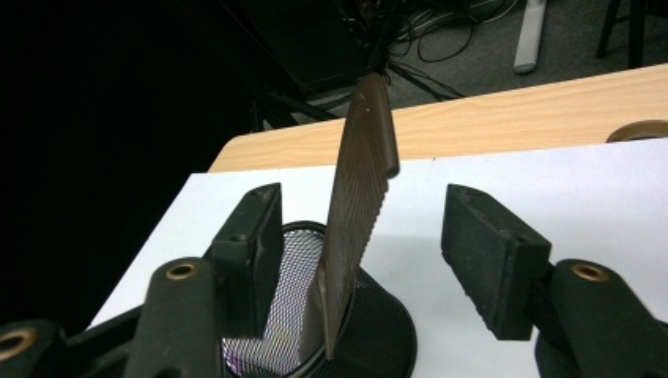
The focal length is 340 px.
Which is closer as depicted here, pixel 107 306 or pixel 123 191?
pixel 107 306

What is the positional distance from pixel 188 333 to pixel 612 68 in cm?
137.1

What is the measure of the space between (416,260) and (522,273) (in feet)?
0.634

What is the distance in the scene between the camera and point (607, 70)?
1042mm

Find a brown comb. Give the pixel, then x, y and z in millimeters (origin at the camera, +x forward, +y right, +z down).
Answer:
(358, 213), at (89, 6, 6)

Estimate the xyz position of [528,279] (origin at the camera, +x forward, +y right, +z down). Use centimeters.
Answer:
(7.1, 4.0, 1.9)

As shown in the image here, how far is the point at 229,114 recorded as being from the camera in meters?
1.521

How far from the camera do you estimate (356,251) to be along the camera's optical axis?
8.9 cm

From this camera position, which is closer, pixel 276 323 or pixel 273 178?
pixel 276 323

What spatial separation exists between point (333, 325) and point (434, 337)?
12.9 centimetres

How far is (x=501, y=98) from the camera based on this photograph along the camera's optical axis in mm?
340

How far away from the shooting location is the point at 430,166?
1.005 ft

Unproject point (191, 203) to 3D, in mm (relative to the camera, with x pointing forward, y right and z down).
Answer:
(488, -203, 22)

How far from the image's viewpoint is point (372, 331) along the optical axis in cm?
20.2

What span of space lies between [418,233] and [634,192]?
5.42 inches

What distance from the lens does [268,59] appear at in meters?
1.459

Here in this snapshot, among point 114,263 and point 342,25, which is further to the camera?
point 342,25

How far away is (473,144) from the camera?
0.324 meters
